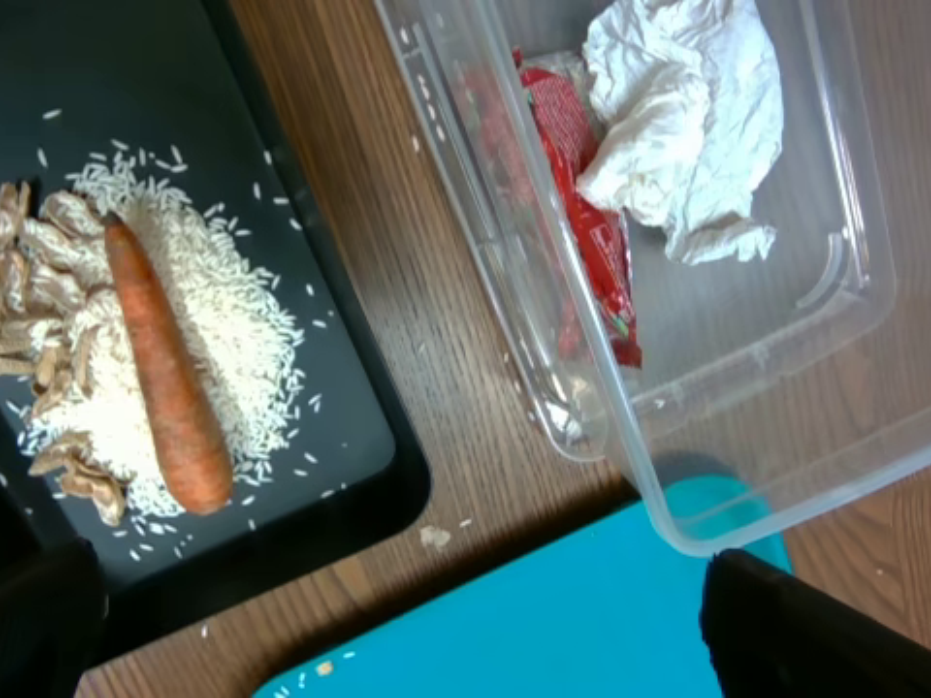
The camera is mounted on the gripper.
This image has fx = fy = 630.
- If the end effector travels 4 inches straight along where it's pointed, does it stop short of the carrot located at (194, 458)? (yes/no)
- Yes
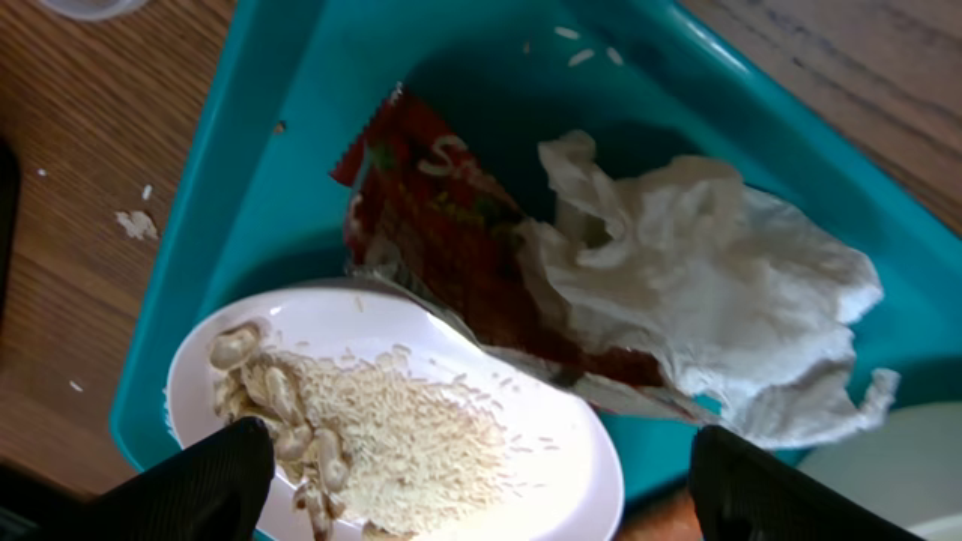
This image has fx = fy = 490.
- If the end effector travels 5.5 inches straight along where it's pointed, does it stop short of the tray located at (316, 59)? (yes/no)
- No
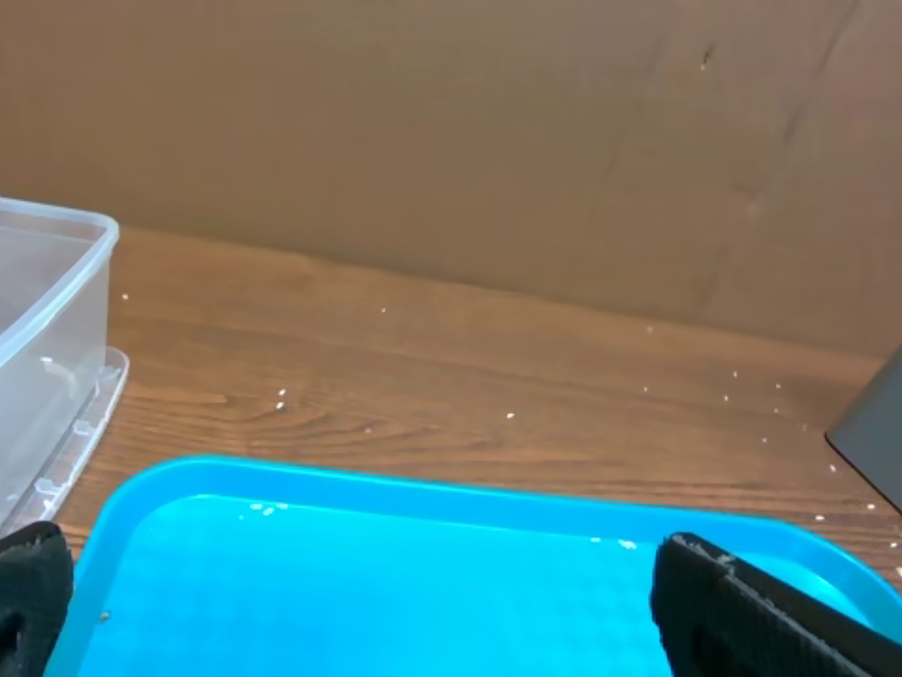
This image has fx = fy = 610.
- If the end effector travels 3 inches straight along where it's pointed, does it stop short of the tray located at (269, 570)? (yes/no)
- Yes
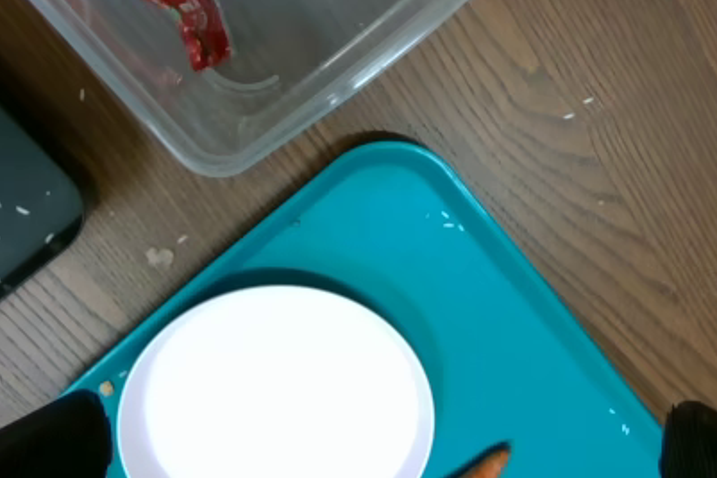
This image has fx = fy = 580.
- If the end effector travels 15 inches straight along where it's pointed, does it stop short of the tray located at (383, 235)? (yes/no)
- No
